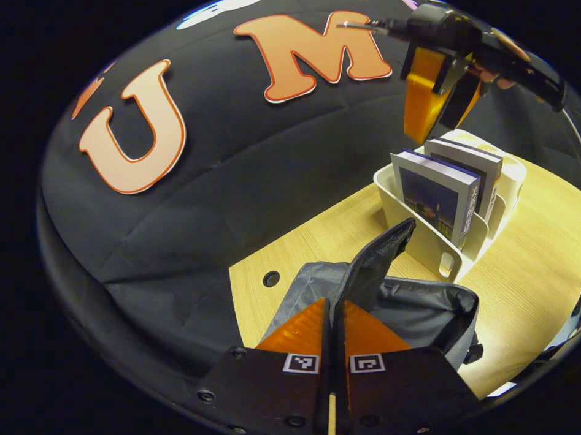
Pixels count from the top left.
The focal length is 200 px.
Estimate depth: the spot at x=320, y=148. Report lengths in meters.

Roughly 0.489m.

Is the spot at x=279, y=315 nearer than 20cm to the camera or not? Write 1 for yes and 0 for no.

0

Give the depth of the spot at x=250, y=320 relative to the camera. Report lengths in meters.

Roughly 0.470m.

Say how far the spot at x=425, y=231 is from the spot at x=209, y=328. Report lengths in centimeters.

Roughly 75.8cm.

